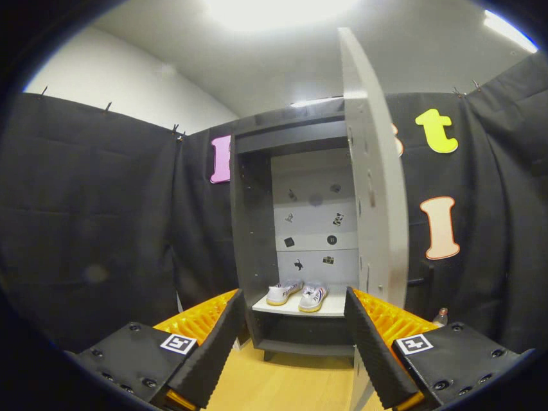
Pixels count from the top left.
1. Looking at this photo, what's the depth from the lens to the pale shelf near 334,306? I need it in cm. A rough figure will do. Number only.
53
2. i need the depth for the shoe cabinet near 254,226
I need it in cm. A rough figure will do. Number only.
67
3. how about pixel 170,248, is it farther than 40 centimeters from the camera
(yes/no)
yes
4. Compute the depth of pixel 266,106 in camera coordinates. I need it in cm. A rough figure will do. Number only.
164
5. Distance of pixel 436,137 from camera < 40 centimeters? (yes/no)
no
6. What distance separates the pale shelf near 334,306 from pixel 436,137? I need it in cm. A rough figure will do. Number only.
97
